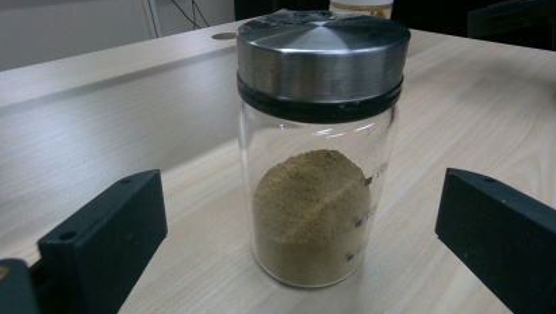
### Tell me how far into the scene the spot at (530, 60) sits, measured from the camera. [centimeters] Digits only.
43.6

### Could you figure out which of the spot at (186, 241) and the spot at (410, 72) is farther away?
spot at (410, 72)

### Between the spot at (368, 271) and the spot at (131, 81), what's the distance? [centimeters] Digits only.
36.6

### Please tell me the depth of the spot at (430, 210) as seen from the camera. [centimeters] Digits only.
19.7

### Tell me the distance between the camera and the spot at (131, 81). [centimeters] Digits only.
38.4

### How far from the camera would you say the spot at (368, 271) is? [centimeters] Digits only.
16.2

### Please tell me the depth of the spot at (46, 8) as seen from the camera. [centimeters] Digits only.
133.4

